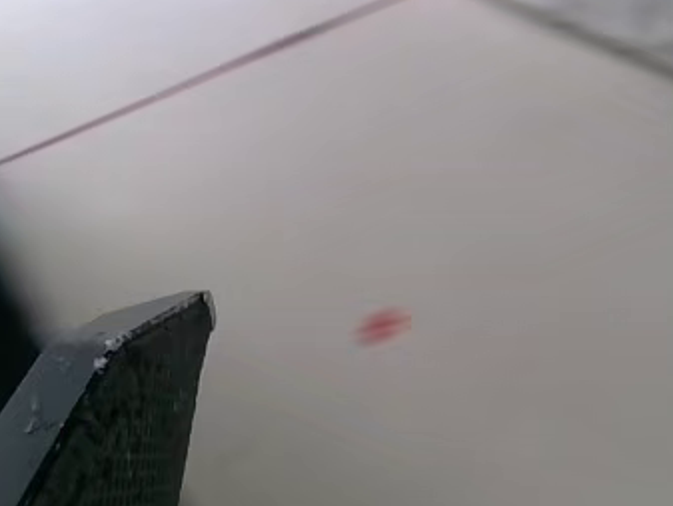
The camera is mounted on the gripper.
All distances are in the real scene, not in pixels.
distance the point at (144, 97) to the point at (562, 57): 19.0 cm.
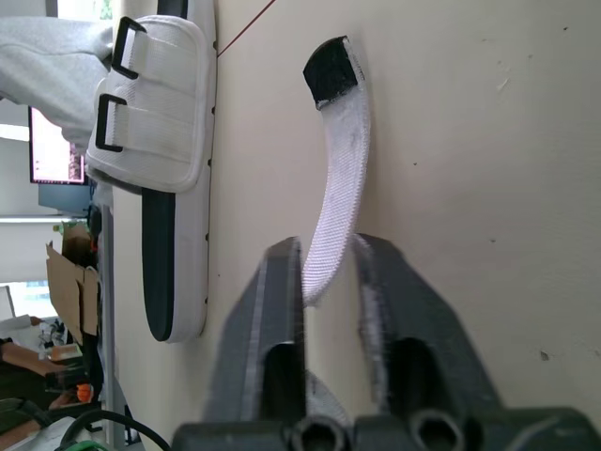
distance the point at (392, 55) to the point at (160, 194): 18.7 cm.
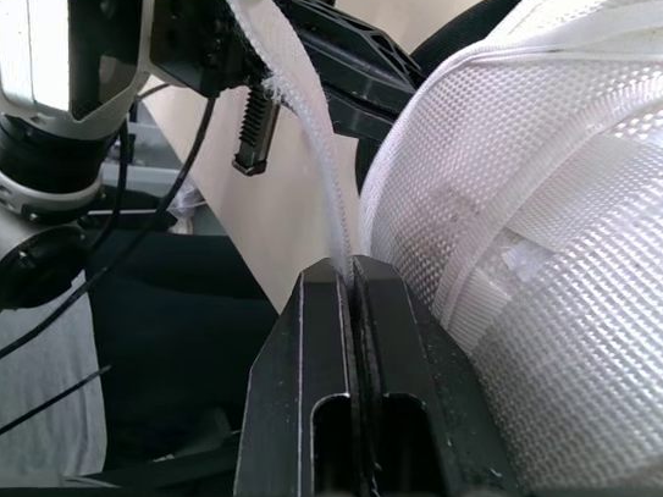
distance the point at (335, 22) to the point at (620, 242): 9.9 cm.
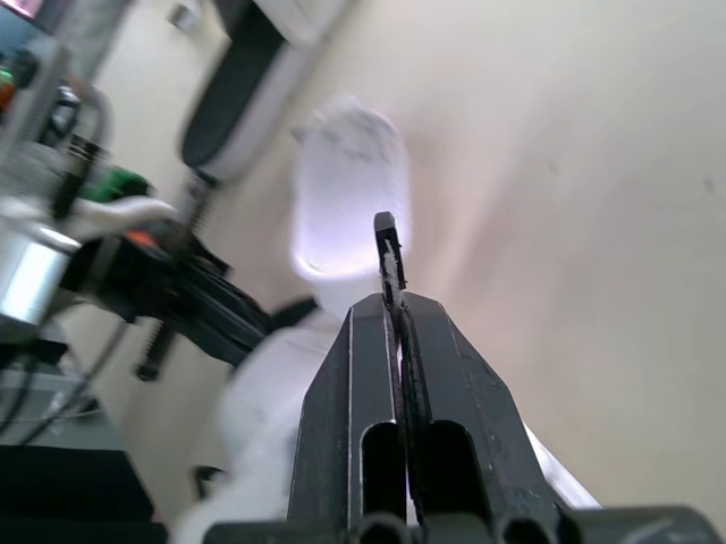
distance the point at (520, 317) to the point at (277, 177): 19.2 cm.
